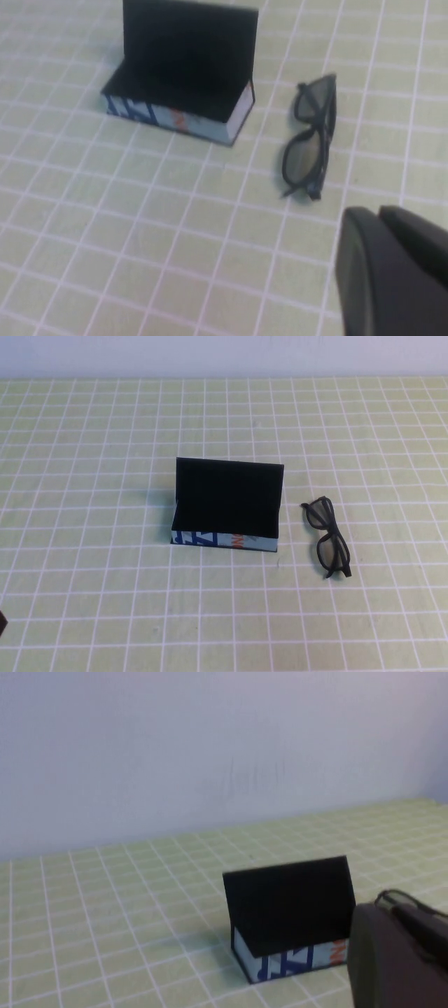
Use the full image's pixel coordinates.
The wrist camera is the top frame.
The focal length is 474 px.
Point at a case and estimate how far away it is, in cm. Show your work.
Location: (181, 47)
Edge pixels: (170, 130), (198, 3)
Apparent span = √((198 − 170)² + (130 − 3)²) = 130 px
Actual span ≈ 13.9 cm
Distance = focal length × actual span ÷ apparent span = 474 × 13.9 ÷ 130 = 50.7 cm
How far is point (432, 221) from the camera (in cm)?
41.8
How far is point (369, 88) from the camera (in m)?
0.513
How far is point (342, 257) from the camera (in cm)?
11.8
